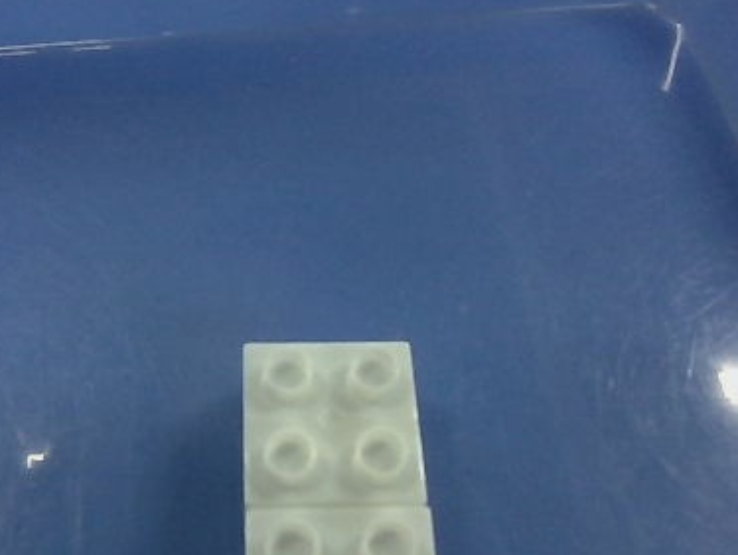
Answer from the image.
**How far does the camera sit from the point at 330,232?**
21.2 cm

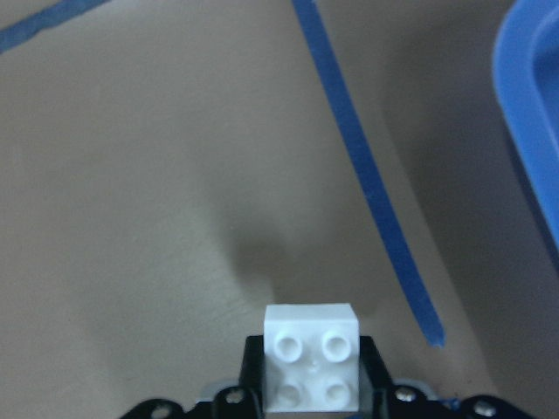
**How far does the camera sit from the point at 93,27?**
20.0 cm

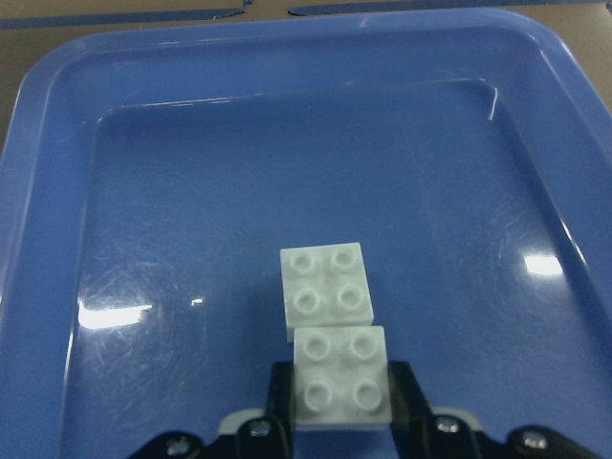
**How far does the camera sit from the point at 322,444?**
15.8 cm

